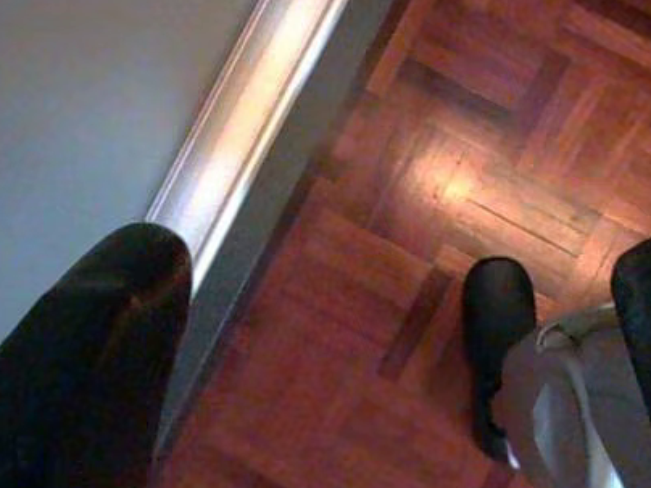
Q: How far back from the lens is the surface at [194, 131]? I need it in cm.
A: 50.6 centimeters.
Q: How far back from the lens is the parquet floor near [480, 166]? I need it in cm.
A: 62.9 centimeters.
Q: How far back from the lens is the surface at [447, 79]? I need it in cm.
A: 62.9 centimeters.
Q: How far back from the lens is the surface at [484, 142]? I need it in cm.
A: 62.8 centimeters.
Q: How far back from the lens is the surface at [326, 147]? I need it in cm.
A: 63.9 centimeters.
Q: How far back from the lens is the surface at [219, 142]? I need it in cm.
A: 52.8 centimeters.
